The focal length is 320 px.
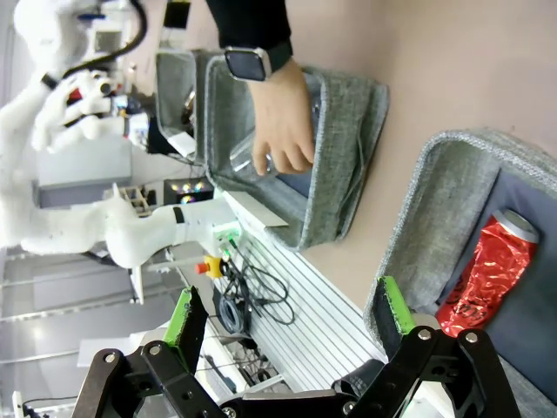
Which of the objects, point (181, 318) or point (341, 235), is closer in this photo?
point (181, 318)

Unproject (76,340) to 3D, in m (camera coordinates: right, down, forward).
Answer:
(-2.301, 1.425, 2.914)

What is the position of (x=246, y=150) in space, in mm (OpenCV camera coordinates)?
(-59, -120, 583)

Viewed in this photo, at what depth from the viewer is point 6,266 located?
317.2 cm

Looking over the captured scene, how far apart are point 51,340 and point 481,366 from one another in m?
4.03

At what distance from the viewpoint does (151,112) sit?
1802 mm

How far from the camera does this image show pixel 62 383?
97.04 inches

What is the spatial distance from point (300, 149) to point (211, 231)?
0.61 metres

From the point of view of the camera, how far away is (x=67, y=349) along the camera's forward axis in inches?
109.36

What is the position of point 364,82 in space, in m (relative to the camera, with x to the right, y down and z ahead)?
(0.097, -0.150, 0.330)

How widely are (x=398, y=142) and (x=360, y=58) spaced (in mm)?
123

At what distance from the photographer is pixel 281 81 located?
1.037 ft

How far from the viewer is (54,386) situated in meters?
2.40

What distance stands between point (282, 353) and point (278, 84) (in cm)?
77.7

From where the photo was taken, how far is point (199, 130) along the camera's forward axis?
57.9 cm

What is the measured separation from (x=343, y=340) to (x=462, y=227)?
0.47m

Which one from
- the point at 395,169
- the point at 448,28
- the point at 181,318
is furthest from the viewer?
the point at 395,169

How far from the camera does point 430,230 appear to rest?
292 millimetres

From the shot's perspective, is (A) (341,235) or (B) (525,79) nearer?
(B) (525,79)

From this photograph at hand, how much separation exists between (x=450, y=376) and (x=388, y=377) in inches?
1.32

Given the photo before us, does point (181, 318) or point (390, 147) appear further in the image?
point (390, 147)

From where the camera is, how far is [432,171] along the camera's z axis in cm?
23.3

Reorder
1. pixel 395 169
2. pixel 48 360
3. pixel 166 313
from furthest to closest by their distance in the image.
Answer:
pixel 166 313
pixel 48 360
pixel 395 169
